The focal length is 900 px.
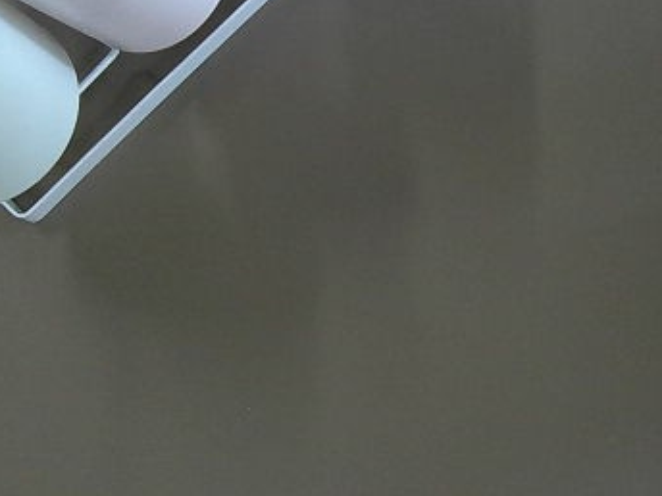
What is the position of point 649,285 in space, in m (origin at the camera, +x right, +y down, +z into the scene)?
(0.137, 0.016, 0.381)

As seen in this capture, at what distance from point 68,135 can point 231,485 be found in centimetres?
16.4

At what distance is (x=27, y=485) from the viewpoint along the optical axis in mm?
391

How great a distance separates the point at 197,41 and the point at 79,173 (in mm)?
80

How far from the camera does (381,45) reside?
0.402 m

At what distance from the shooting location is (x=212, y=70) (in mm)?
407

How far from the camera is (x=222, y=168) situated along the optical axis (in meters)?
0.401

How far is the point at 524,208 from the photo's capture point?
1.276 ft

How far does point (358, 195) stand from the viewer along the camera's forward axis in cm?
39.5

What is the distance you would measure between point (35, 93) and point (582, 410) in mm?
249

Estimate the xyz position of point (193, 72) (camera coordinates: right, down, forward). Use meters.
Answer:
(-0.063, -0.080, 0.407)

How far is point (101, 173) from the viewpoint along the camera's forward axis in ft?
1.328

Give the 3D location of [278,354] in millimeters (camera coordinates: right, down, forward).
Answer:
(-23, 46, 389)

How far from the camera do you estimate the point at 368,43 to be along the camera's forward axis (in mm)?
403

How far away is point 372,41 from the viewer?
403 mm

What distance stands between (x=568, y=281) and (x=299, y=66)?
153 millimetres

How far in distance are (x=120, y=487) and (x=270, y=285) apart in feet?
0.348

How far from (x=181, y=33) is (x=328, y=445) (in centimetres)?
18.0
